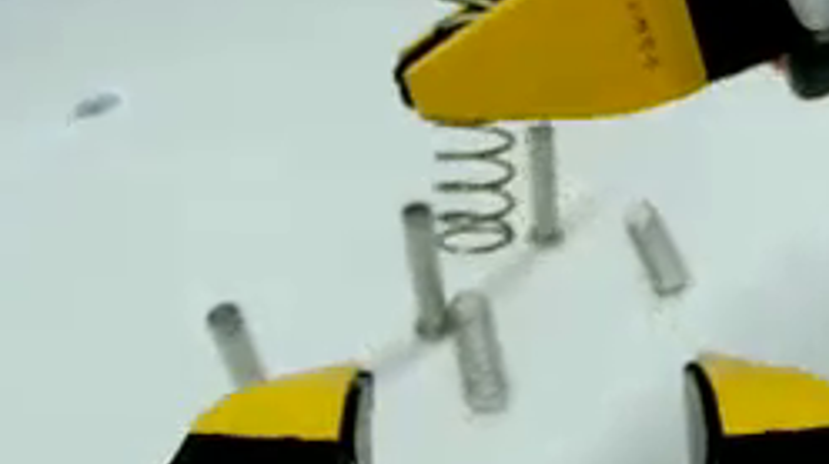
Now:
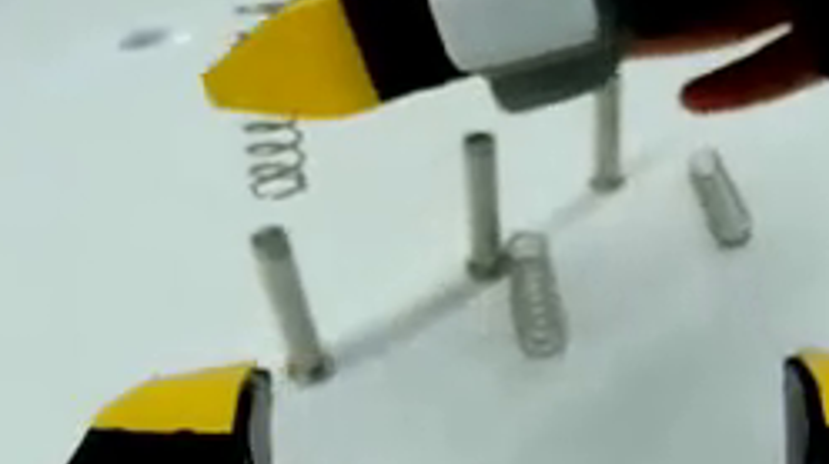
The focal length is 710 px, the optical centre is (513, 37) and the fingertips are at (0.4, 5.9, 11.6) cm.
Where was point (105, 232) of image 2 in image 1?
[75, 306]
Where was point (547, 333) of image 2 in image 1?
[493, 388]
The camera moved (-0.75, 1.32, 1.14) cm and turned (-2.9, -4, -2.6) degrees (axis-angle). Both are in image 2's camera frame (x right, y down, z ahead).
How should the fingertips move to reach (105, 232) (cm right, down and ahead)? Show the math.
Match in image 1: (75, 306)
Lens distortion: too large to triangulate
Depth ≈ 27.6 cm
Right of the camera ≈ -18.5 cm
Down from the camera ≈ 8.9 cm
From the fingertips = (right, down, depth) − fingertips = (-18.5, 8.9, 27.6) − (0.4, 5.9, 11.6) = (-18.9, 3.0, 16.0) cm
Between the fingers? no
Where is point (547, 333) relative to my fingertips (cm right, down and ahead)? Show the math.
Match in image 1: (493, 388)
Lens distortion: too large to triangulate
Depth ≈ 22.4 cm
Right of the camera ≈ 1.1 cm
Down from the camera ≈ 10.0 cm
From the fingertips = (right, down, depth) − fingertips = (1.1, 10.0, 22.4) − (0.4, 5.9, 11.6) = (0.7, 4.1, 10.8) cm
Between the fingers? no
